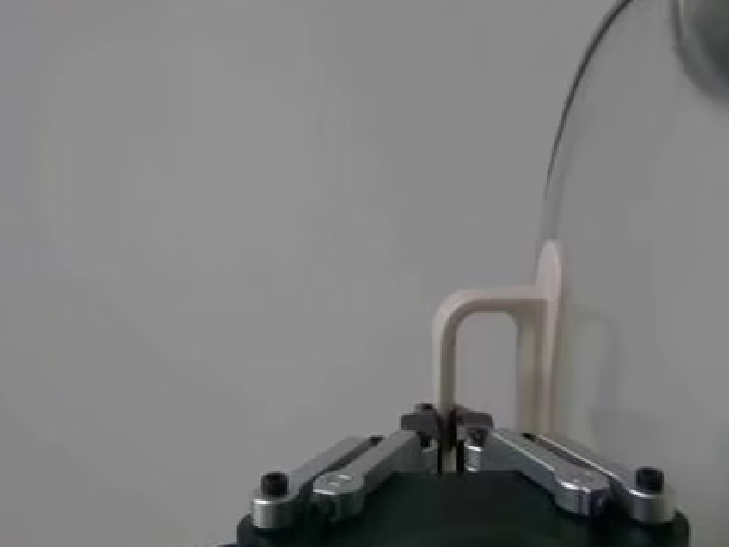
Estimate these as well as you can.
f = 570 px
Out of point (159, 327) and point (525, 219), which is closer in?
Point (525, 219)
the depth at point (382, 270)?
Roughly 0.592m
Estimate depth: point (229, 434).
Roughly 0.661m
